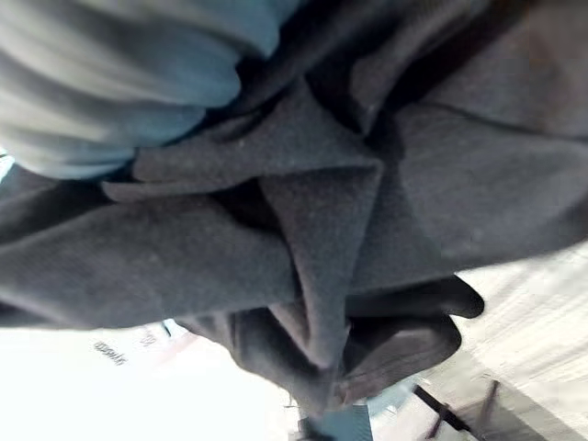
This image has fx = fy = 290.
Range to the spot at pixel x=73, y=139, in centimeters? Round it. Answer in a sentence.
Seen from the camera, the spot at pixel x=73, y=139 lies at a depth of 6 cm.
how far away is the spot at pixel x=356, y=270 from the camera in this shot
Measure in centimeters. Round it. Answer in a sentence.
The spot at pixel x=356, y=270 appears at a camera distance of 9 cm.
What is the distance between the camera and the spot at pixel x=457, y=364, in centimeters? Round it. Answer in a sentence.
The range from the camera to the spot at pixel x=457, y=364 is 104 cm.
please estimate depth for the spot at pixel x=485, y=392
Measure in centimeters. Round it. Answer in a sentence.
The estimated depth of the spot at pixel x=485, y=392 from the camera is 101 cm.
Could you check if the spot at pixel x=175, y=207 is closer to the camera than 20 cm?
Yes.
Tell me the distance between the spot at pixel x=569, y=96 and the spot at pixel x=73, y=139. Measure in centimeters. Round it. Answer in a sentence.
Between the spot at pixel x=569, y=96 and the spot at pixel x=73, y=139, the distance is 14 cm.
